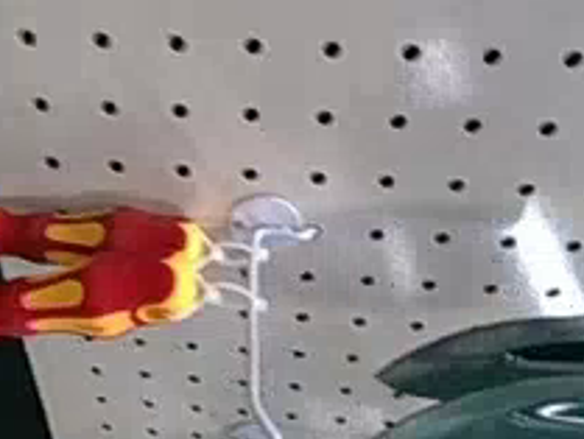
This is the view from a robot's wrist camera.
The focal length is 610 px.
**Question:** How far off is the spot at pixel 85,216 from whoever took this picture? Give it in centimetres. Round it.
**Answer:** 26 cm from the camera.

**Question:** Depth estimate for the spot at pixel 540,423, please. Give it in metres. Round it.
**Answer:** Maybe 0.22 m.

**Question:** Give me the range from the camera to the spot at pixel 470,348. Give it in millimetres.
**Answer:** Depth: 219 mm.

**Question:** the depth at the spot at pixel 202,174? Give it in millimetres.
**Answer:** It's about 260 mm away.

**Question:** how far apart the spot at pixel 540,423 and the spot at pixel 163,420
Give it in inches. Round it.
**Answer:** Looks like 9 in.

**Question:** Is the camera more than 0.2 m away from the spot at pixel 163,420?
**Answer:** yep

